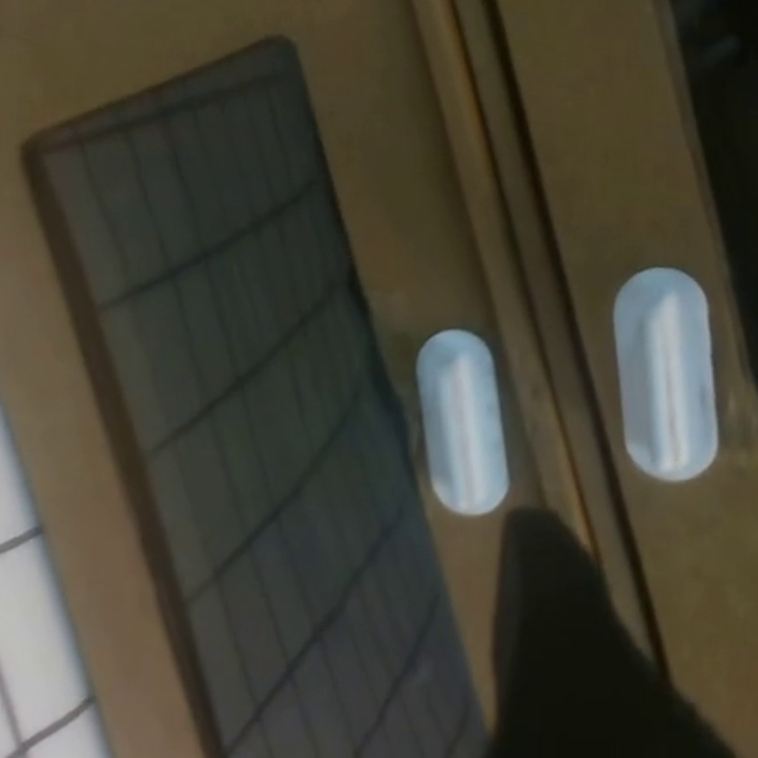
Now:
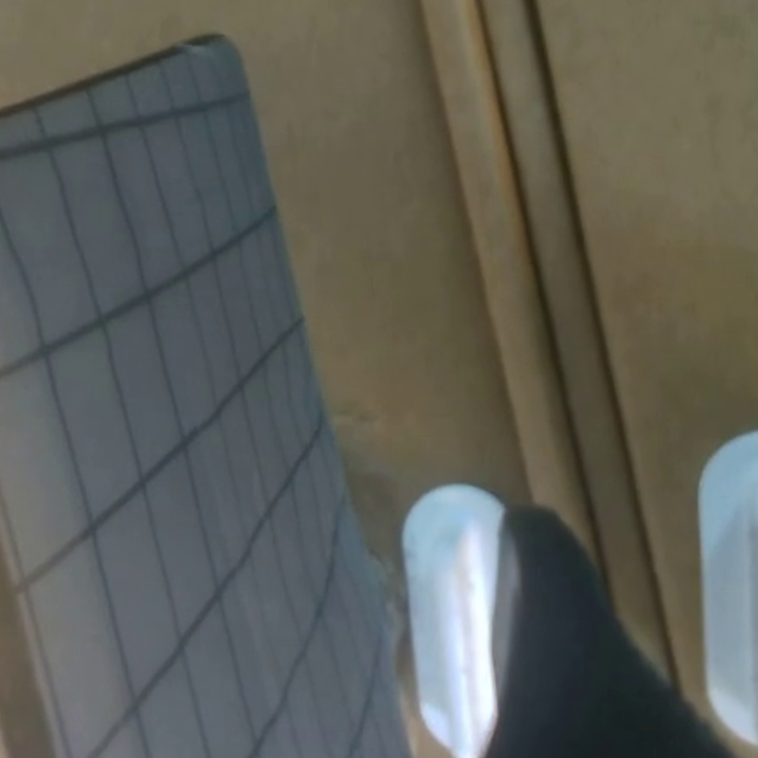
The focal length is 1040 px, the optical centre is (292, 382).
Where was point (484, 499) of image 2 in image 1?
[469, 337]
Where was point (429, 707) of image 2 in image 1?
[437, 479]
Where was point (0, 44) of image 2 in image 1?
[129, 48]
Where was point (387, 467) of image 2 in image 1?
[405, 321]
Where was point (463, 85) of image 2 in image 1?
[445, 62]
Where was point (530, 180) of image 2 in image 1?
[491, 122]
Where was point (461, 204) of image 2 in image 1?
[447, 140]
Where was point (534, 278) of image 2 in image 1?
[495, 186]
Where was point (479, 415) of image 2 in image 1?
[464, 281]
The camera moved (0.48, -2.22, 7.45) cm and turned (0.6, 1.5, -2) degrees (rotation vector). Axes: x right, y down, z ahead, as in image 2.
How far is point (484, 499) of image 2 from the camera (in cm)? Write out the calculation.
Same point in image 1: (469, 337)
Lens distortion: small
With the camera's turn undone = (469, 337) rotated by (-0.6, -1.5, 2) degrees = (442, 354)
Parallax in y = 354 − 499 = -145 px
Pixels from centre = 354 − 382 = -28 px
Depth = (focal length × move down − pixels from centre × move ahead) / parallax = (1040 × (-2.22) − (-28) × 7.45) / (-145) = (-2308.8 − (-208.6)) / (-145) = -2100.2 / (-145) = 14.5 cm
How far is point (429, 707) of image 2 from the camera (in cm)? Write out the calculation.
Same point in image 1: (437, 479)
Lens distortion: small
With the camera's turn undone = (437, 479) rotated by (-0.6, -1.5, 2) degrees = (406, 494)
Parallax in y = 494 − 707 = -213 px
Pixels from centre = 494 − 382 = 112 px
Depth = (focal length × move down − pixels from centre × move ahead) / parallax = (1040 × (-2.22) − 112 × 7.45) / (-213) = (-2308.8 − 834.4) / (-213) = -3143.2 / (-213) = 14.8 cm
